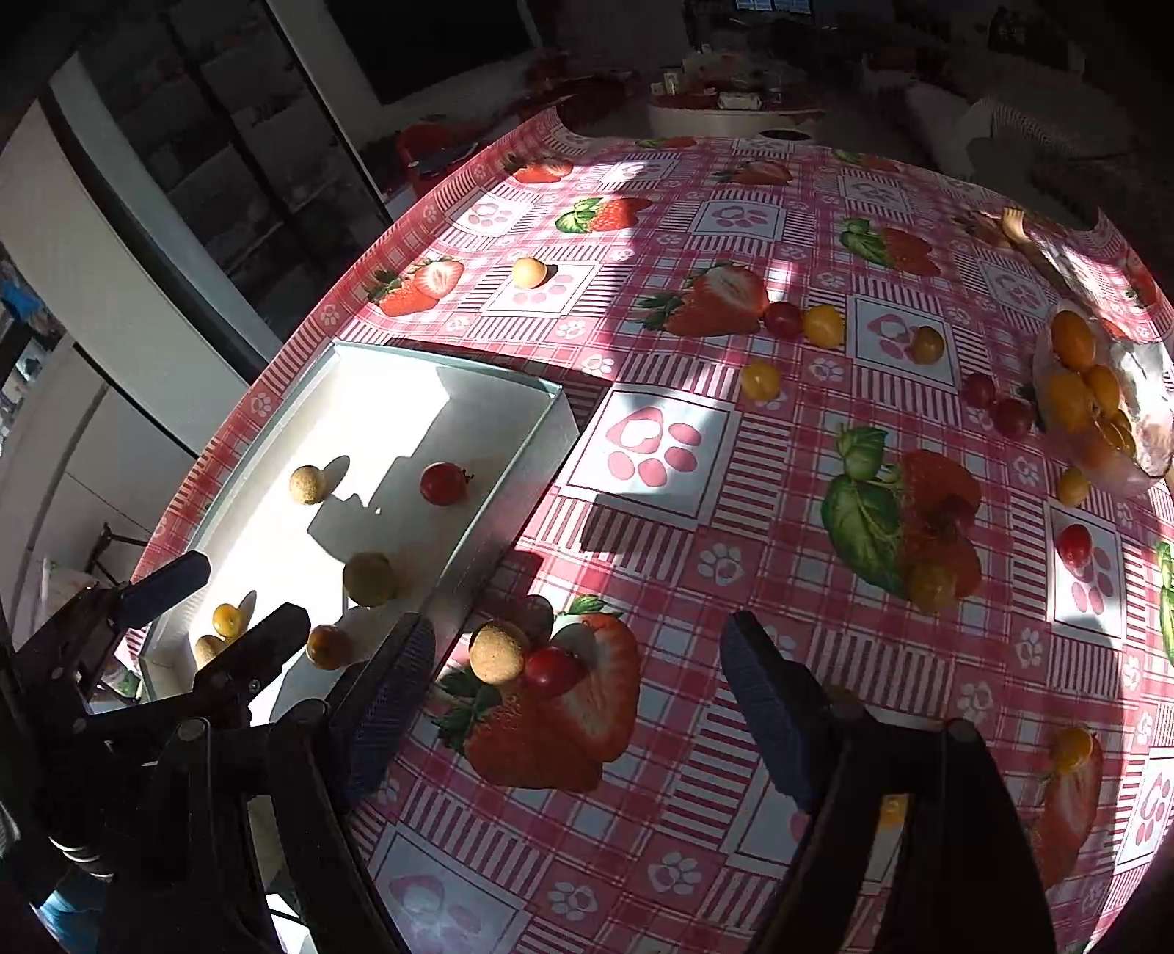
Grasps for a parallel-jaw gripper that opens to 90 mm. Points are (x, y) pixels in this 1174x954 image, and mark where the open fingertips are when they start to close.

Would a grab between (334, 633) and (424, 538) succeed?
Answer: No

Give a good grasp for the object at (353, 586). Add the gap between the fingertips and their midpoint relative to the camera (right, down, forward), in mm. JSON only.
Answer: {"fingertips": [[359, 629], [403, 543]], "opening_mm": 48, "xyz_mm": [-93, 41, 200]}

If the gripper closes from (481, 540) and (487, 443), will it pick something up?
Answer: No

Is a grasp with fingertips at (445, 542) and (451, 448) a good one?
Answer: Yes

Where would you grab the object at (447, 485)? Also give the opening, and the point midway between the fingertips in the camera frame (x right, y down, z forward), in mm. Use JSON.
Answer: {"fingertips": [[407, 500], [495, 476]], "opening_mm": 50, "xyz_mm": [-62, -6, 219]}

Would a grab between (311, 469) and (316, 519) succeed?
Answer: Yes

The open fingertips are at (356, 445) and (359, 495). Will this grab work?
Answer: No

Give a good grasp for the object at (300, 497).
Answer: [[314, 525], [316, 462]]

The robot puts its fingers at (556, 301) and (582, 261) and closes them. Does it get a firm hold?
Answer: No

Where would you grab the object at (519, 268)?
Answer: [[515, 300], [547, 261]]

